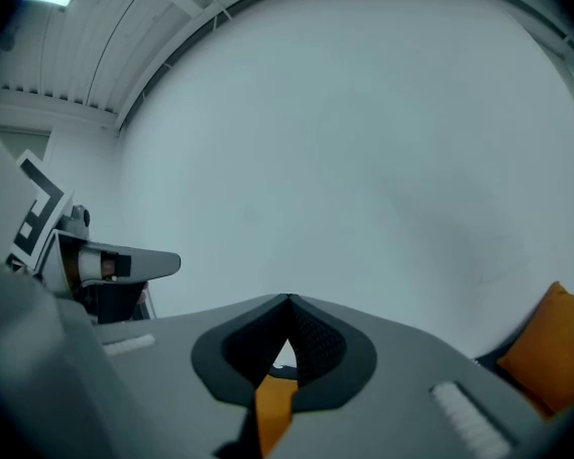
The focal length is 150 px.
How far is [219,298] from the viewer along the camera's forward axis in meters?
0.541

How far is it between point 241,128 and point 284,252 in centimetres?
42.4

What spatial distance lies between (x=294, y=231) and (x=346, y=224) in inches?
5.24

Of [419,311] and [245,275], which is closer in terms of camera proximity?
[419,311]

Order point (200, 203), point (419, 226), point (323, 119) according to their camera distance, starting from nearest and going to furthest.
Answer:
1. point (419, 226)
2. point (323, 119)
3. point (200, 203)

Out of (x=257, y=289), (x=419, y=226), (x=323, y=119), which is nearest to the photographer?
(x=419, y=226)

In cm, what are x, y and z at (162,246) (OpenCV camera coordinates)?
(-68.1, 10.0, 71.0)

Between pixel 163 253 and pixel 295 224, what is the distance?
0.974 feet

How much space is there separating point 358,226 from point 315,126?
0.278m

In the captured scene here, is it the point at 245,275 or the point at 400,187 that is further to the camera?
the point at 245,275

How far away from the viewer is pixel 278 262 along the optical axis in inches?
16.62

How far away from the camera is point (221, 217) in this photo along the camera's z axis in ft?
1.633

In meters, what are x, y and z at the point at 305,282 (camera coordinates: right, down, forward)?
(0.048, 0.143, 0.396)

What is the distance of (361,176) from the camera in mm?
318

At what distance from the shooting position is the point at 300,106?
0.355m

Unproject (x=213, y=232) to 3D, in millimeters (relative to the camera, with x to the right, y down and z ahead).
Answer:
(-264, 12, 520)

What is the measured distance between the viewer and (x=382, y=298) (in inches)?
12.55

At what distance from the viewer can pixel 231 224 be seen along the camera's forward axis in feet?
1.577

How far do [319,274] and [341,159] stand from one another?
29.1 cm

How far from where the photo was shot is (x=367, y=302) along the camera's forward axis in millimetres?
334

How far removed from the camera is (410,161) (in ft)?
0.885

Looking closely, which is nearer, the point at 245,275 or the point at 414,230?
the point at 414,230

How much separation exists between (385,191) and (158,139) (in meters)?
1.214
